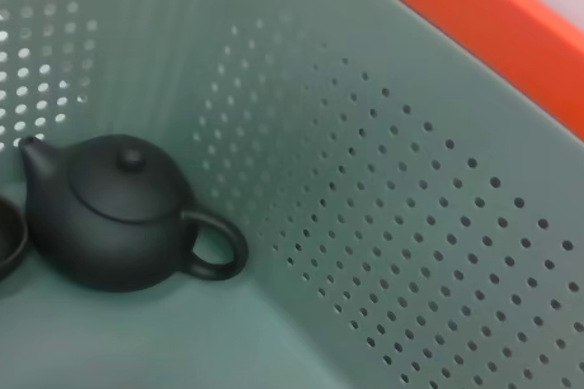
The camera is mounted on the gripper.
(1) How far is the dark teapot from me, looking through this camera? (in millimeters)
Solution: approximately 333 mm
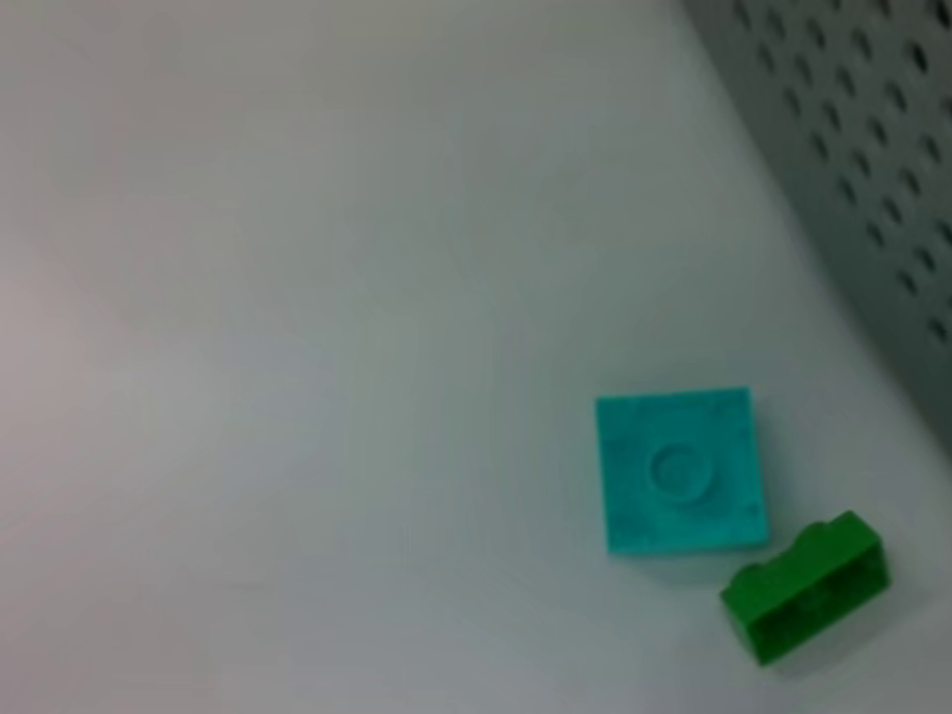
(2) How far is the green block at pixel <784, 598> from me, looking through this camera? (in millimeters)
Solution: approximately 200 mm
